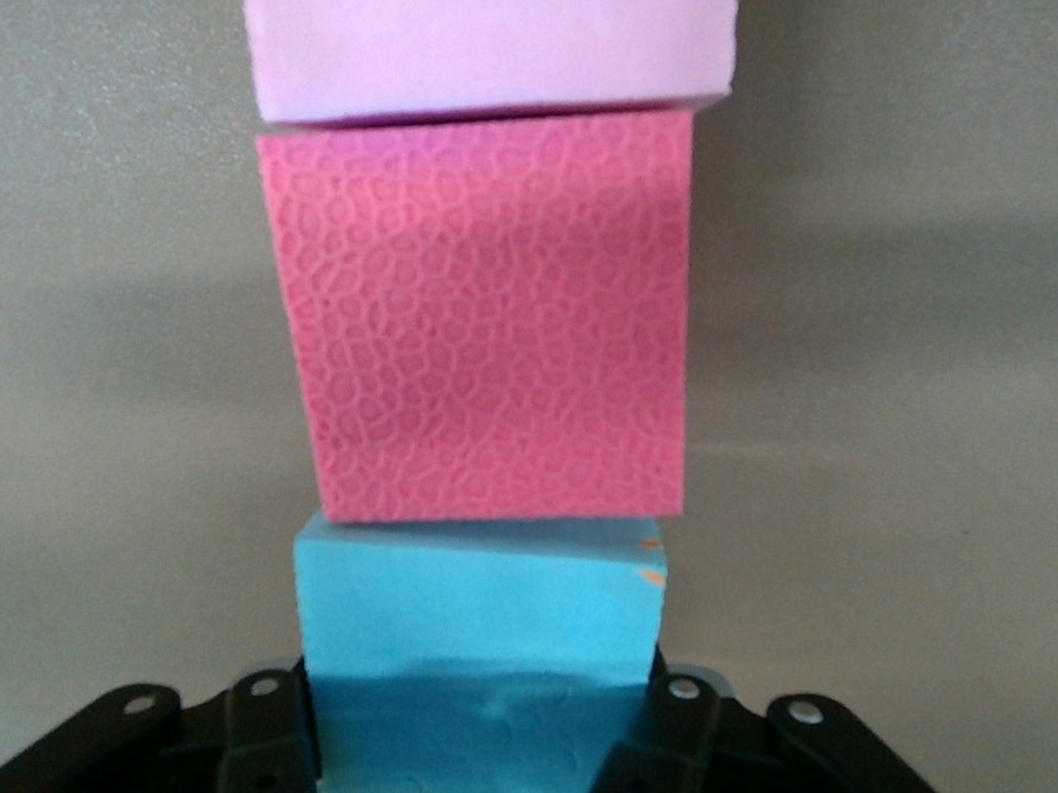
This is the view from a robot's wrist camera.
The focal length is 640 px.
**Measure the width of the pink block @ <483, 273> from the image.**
5.7 centimeters

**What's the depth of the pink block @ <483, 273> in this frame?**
9.0 centimeters

